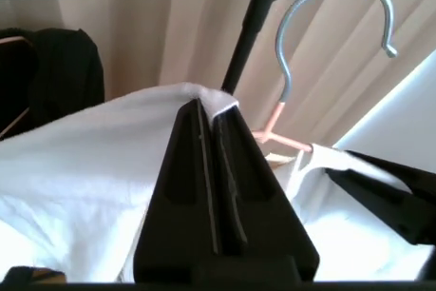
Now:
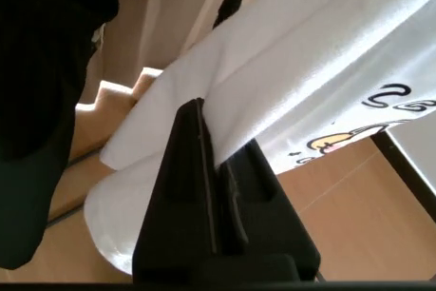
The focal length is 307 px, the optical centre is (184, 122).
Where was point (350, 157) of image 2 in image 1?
out of view
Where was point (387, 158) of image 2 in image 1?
out of view
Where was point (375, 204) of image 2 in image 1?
out of view
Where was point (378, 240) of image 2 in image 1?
out of view
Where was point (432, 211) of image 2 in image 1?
out of view
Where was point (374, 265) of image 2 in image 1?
out of view
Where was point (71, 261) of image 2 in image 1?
out of view
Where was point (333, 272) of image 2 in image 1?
out of view
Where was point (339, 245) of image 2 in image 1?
out of view
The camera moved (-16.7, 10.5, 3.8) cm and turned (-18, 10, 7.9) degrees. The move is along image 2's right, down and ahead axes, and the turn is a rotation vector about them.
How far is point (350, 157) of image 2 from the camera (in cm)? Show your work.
Same point in image 1: out of view, so can't triangulate
Depth ≈ 147.9 cm
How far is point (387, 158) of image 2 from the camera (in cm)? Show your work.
Same point in image 1: out of view, so can't triangulate
Depth ≈ 151.4 cm
